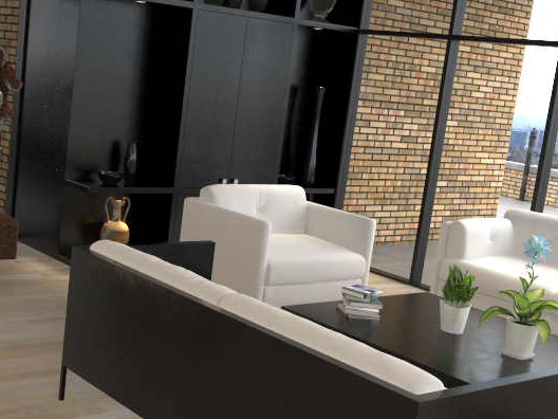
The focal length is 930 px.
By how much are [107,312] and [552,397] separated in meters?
1.84

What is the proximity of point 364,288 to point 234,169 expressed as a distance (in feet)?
8.66

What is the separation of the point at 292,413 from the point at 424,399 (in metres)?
0.54

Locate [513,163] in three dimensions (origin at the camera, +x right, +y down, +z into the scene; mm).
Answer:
(1746, -341, 7214)

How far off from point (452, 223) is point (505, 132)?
3.87 feet

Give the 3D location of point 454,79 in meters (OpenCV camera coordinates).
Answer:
(1.38, -1.02, 7.60)

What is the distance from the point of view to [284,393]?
3166 mm

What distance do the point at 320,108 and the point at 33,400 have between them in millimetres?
4696

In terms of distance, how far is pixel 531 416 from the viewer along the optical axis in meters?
3.18

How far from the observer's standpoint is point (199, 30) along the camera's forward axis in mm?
7126

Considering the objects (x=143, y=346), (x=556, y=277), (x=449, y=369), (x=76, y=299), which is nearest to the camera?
(x=143, y=346)

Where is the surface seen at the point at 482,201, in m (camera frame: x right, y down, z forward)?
(1.57, -0.06, 7.41)

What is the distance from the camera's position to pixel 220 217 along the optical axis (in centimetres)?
584

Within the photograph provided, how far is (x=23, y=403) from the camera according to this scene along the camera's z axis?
13.8 feet

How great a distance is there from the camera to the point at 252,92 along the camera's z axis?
760 centimetres

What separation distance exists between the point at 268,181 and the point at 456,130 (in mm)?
1567

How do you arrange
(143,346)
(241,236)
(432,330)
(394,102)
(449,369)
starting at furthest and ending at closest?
(394,102), (241,236), (432,330), (449,369), (143,346)

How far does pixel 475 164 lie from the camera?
24.5 ft

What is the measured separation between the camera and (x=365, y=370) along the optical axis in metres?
2.97

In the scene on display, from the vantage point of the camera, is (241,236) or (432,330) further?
(241,236)

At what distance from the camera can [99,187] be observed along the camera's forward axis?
6797 mm

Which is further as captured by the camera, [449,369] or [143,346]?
[449,369]
